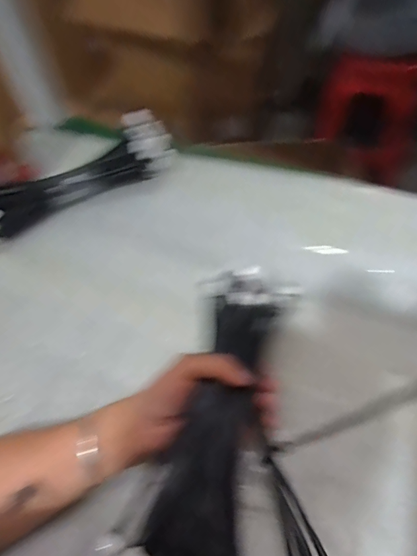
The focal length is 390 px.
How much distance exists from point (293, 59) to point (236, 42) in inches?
12.49

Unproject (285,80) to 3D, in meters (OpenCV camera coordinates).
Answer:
(0.311, -0.793, 1.635)

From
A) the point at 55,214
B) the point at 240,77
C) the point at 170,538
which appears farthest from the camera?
the point at 240,77

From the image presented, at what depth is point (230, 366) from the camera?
30.4cm

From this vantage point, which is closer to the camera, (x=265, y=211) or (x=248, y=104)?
(x=265, y=211)

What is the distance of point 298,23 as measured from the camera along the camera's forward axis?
1540mm

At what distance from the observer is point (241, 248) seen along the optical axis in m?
0.460

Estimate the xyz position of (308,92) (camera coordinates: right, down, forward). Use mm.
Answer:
(449, -823, 1800)

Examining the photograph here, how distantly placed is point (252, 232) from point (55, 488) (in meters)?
0.325

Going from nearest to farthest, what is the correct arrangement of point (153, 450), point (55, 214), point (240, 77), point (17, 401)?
point (153, 450) < point (17, 401) < point (55, 214) < point (240, 77)

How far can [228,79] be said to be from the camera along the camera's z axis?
152.0cm

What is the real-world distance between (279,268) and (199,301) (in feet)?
0.398

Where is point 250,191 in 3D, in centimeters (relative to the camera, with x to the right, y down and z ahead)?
(5.1, -10.4, 48.3)

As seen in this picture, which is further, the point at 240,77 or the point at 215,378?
the point at 240,77

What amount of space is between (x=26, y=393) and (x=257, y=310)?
0.813 feet

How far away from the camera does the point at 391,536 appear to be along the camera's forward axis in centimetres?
29.4

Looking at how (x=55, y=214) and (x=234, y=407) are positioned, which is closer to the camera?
(x=234, y=407)

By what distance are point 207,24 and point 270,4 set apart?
0.753 feet

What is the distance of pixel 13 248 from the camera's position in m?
0.490

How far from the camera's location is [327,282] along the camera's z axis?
443 millimetres

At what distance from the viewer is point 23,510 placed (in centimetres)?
28.4

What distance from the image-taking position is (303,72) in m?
1.704
